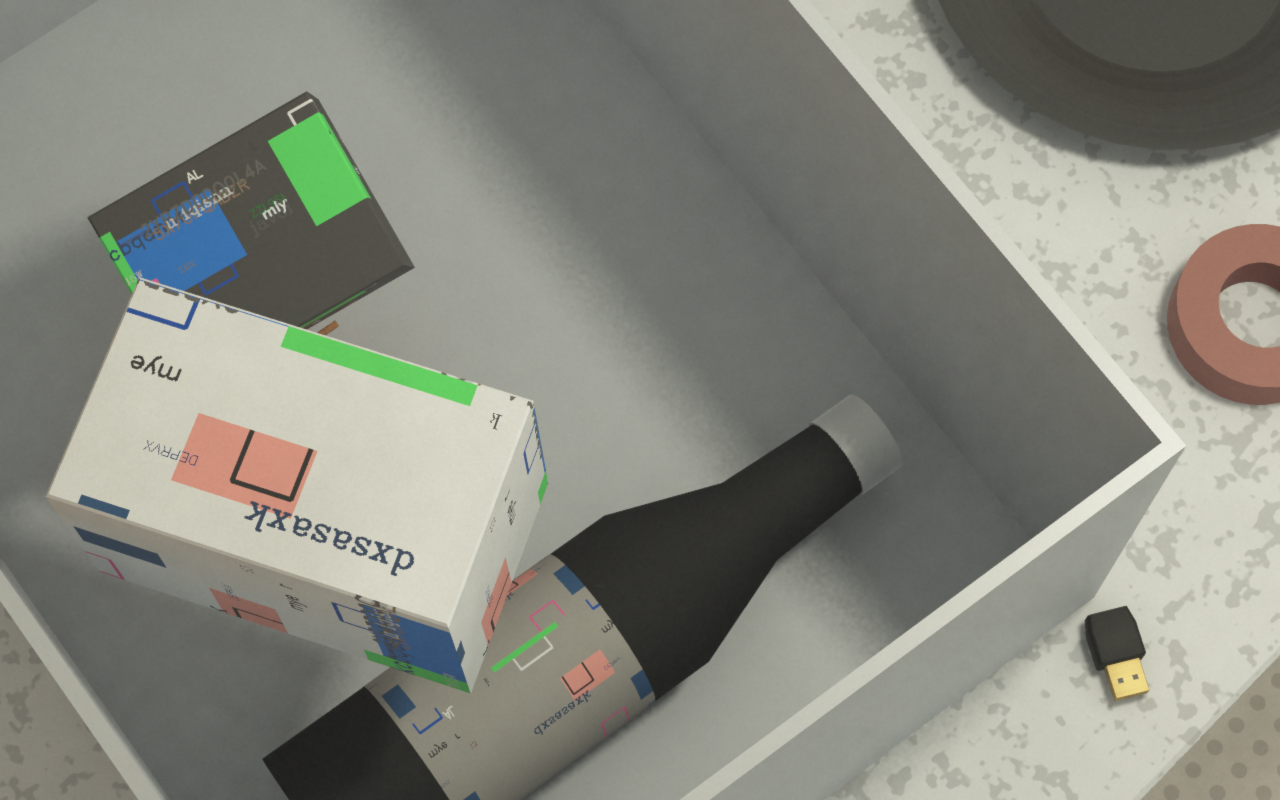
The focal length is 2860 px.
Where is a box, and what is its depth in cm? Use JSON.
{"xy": [260, 222], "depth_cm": 89.6}
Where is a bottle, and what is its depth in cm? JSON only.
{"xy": [591, 632], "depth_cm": 91.7}
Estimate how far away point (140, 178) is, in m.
1.03
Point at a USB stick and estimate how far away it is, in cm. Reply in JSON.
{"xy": [1117, 651], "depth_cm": 97.1}
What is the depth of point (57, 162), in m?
1.03
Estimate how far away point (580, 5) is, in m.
1.06
